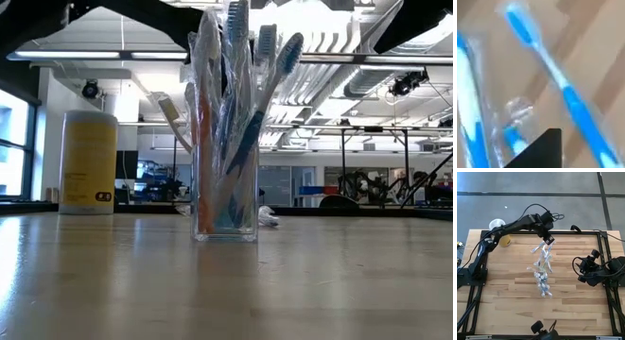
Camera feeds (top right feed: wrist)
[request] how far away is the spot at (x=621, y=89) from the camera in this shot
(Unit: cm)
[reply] Estimated at 24.5 centimeters.
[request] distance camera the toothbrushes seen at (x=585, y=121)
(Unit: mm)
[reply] That's 240 millimeters.
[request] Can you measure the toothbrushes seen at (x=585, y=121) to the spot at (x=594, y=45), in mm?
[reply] It comes to 53 millimeters.
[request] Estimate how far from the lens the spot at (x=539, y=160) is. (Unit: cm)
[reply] Its depth is about 8.2 centimeters.
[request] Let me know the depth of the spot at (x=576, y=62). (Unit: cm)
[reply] It's roughly 24.5 centimeters from the lens.
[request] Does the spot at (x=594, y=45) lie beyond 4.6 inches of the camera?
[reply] yes
